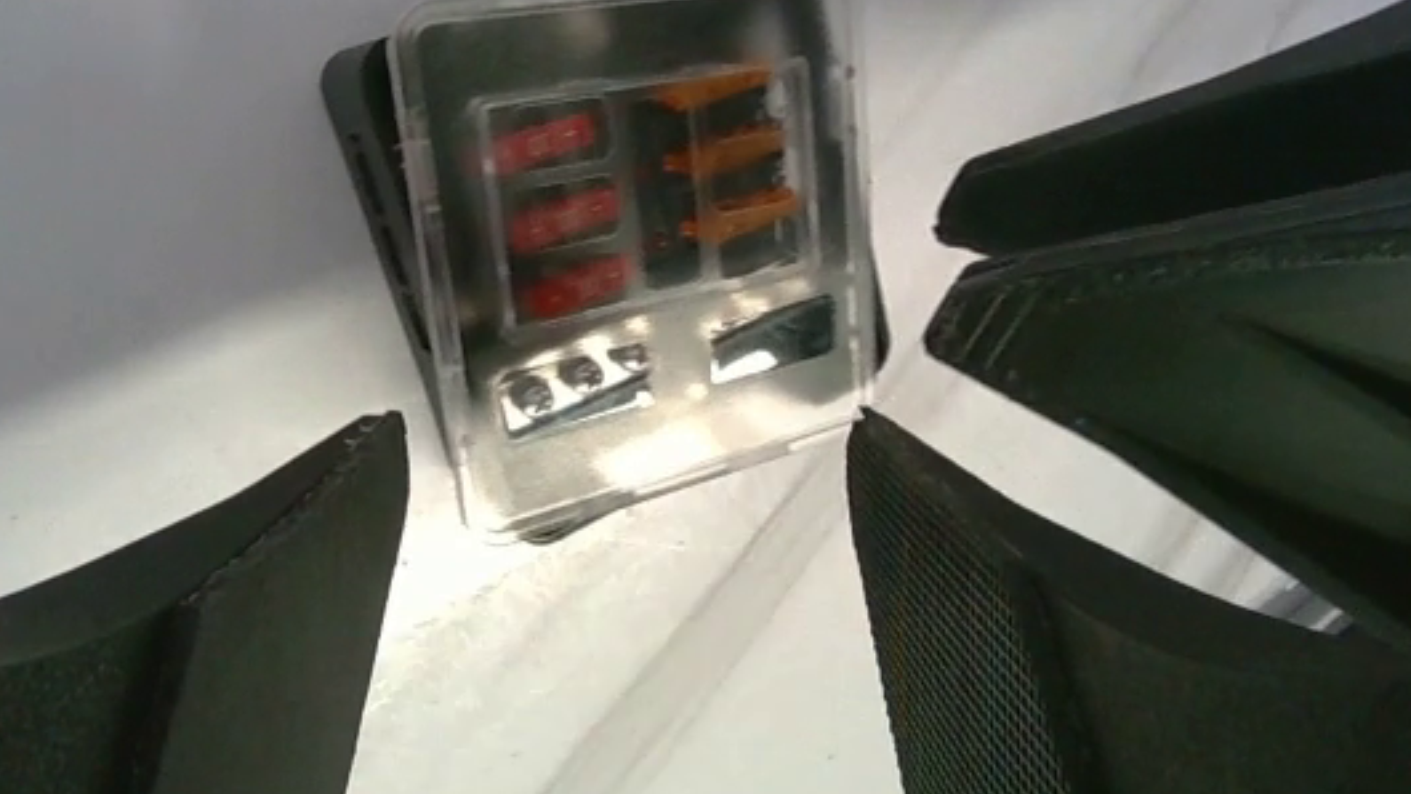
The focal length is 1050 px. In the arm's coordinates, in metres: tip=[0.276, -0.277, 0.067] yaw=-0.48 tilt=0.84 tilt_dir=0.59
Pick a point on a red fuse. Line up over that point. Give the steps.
Red fuse: pixel (581, 214)
Spot straight below the gripper: (517, 388)
Gap right in the picture ≈ 0.012 m
Gap up in the picture ≈ 0.027 m
Picture right, in the arm's axes = (cos(yaw), sin(yaw)) = (cos(-0.48), sin(-0.48)) = (0.887, -0.462)
Picture up, in the arm's axes = (-sin(yaw), cos(yaw)) = (0.462, 0.887)
Move = gap right × picture right + gap up × picture up = 0.012 × (0.887, -0.462) + 0.027 × (0.462, 0.887) = (0.023, 0.018) m
Goal = tip + move = (0.276, -0.277) + (0.023, 0.018) = (0.299, -0.259) m
Distance to move = √(0.023² + 0.018²) = 0.029 m
Lined up to begin with (within 0.02 m)? 0.029 ≥ 0.02, so no
